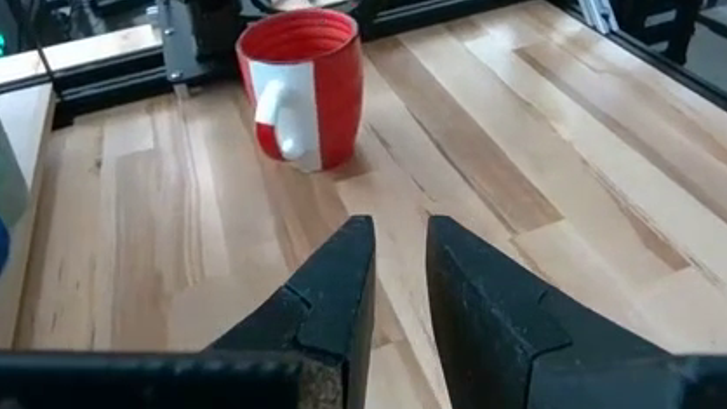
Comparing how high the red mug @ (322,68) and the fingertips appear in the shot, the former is higher.
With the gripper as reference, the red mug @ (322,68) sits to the left.
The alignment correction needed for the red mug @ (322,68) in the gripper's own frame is 3.3 cm left and 2.7 cm down.
